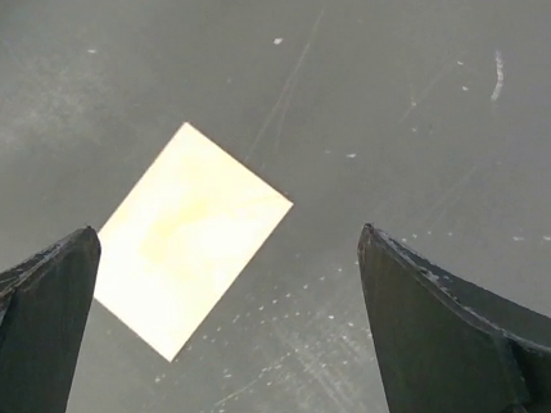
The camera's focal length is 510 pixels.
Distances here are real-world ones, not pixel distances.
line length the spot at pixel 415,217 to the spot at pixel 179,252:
19.2 centimetres
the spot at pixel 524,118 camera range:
41.2 centimetres
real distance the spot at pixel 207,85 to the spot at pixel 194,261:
14.7 centimetres
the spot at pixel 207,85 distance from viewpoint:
41.5 centimetres
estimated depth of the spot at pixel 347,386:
41.0 centimetres
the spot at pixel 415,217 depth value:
41.1 centimetres
